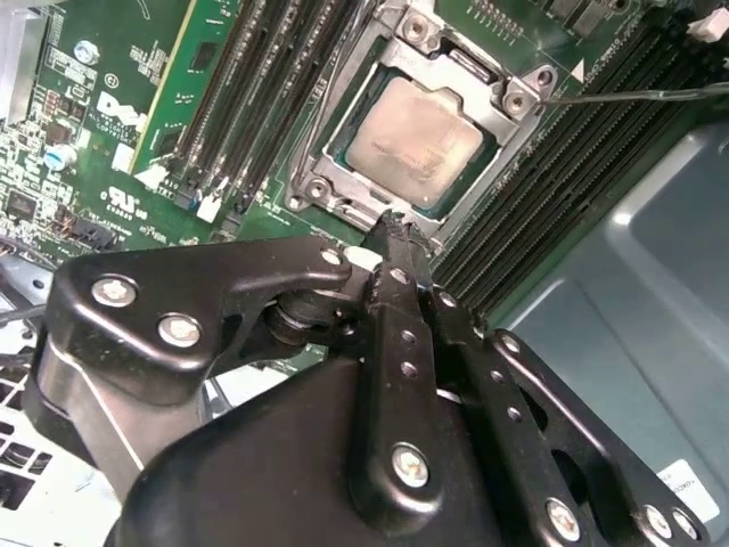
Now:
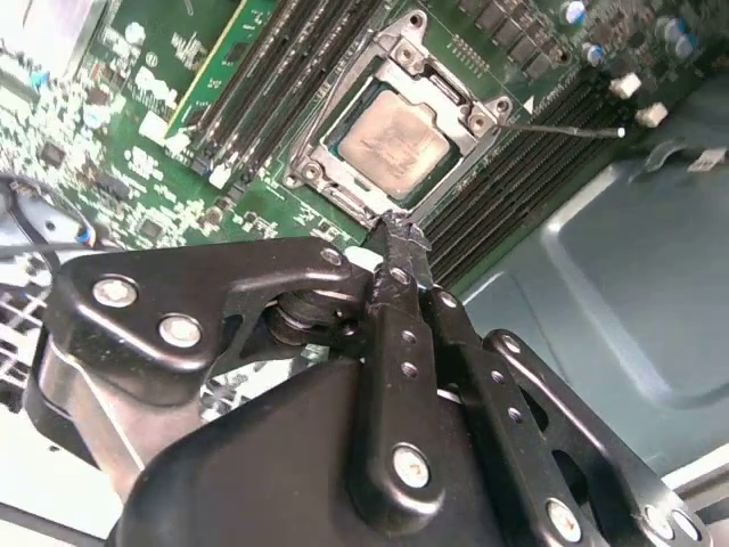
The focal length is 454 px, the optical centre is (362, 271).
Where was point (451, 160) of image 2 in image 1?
[487, 153]
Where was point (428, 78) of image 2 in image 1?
[448, 54]
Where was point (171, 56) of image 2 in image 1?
[133, 73]
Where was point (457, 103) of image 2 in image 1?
[487, 81]
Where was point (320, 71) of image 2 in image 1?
[312, 65]
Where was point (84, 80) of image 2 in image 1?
[40, 116]
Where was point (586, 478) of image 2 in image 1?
on the gripper
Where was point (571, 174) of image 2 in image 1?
[639, 151]
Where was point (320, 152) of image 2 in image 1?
[325, 164]
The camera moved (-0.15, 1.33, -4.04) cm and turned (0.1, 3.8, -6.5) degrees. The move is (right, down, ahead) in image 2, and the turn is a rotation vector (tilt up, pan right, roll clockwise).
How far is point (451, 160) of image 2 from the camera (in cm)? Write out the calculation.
Match in image 1: (487, 153)
Lens distortion: small
With the camera's turn undone = (487, 153) rotated by (-0.1, -3.8, 6.5) degrees = (467, 169)
Shift in x = 467 − 451 = 16 px
Pixels from centre = 467 − 362 = 105 px
Depth = (focal length × move right − pixels from centre × move ahead) / shift = (454 × (-0.15) − 105 × (-4.04)) / 16 = (-68.1 − (-424.2)) / 16 = 356.1 / 16 = 22.3 cm
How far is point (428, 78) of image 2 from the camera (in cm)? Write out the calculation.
Match in image 1: (448, 54)
Lens distortion: small
With the camera's turn undone = (448, 54) rotated by (-0.1, -3.8, 6.5) degrees = (441, 67)
Shift in x = 441 − 428 = 13 px
Pixels from centre = 441 − 362 = 79 px
Depth = (focal length × move right − pixels from centre × move ahead) / shift = (454 × (-0.15) − 79 × (-4.04)) / 13 = (-68.1 − (-319.16)) / 13 = 251.06 / 13 = 19.3 cm
